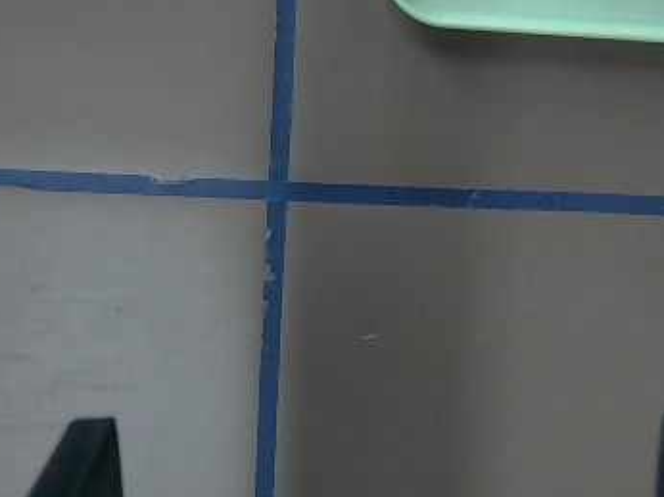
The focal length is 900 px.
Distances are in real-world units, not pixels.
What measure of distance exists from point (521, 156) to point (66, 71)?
0.760 ft

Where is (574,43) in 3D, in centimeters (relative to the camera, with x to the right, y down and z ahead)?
(12.2, -10.3, 44.9)

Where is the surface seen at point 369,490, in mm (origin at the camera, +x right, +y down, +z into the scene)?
(20, 128, 481)

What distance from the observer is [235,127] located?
0.448 m

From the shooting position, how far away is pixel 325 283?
46.3 centimetres

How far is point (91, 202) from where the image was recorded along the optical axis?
451 mm

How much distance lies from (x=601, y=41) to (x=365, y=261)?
16.3cm

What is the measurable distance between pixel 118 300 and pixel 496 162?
0.674 feet

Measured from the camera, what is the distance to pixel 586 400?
478 millimetres

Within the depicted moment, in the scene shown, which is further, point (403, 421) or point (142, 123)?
point (403, 421)

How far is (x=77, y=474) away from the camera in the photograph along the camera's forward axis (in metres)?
0.124

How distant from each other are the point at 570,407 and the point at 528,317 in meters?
0.055

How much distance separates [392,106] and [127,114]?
0.434 ft

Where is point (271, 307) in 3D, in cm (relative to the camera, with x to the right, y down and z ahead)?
(-3.1, 3.1, 46.3)

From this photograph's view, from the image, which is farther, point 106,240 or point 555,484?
point 555,484

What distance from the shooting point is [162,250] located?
0.456 m

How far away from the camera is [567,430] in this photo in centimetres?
48.1

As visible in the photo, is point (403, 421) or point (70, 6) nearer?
point (70, 6)

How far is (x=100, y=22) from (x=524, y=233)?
0.781 ft

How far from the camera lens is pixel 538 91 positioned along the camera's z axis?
45.2cm

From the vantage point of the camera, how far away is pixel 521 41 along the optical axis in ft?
1.468
